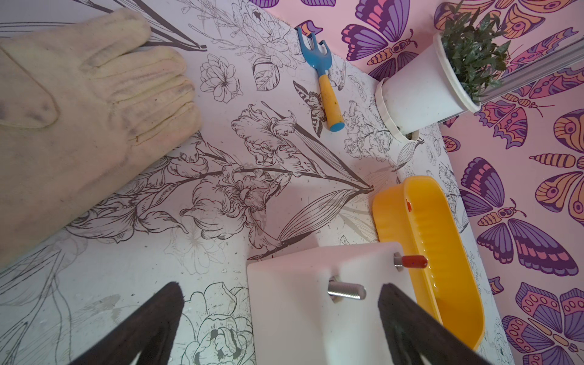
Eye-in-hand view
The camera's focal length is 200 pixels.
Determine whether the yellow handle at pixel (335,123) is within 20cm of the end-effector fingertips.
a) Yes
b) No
b) No
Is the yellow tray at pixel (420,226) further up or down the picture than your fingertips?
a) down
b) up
b) up
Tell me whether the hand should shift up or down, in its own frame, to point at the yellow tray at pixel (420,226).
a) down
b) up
a) down
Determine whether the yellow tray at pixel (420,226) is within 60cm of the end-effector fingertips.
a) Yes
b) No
a) Yes
